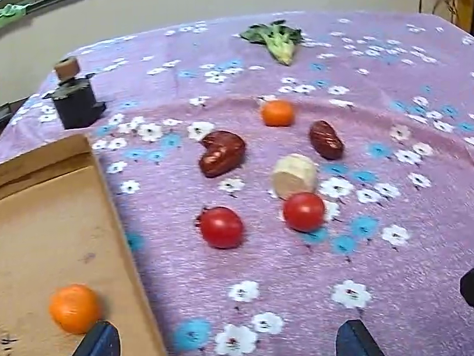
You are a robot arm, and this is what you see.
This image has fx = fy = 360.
1. If the arm picks up objects in order from the left of the image to the right, which does it grab first, the orange at x=74, y=307 or the dark red tomato at x=304, y=209?
the orange
2. Which sits closer to the frame's left border: the dark red tomato at x=304, y=209 or the orange at x=74, y=307?
the orange
3. Measuring distance in pixels from the image's bottom edge, which of the dark red tomato at x=304, y=209 or the orange at x=74, y=307 is farther?
the dark red tomato
4. In photo terms, if a rope tied to the shallow brown cardboard box at x=32, y=225 is pulled rightwards, does the shallow brown cardboard box at x=32, y=225 move toward the centre or away from the centre?
toward the centre
5. Relative to the shallow brown cardboard box at x=32, y=225, is steering to the left a move toward or away from it?
toward
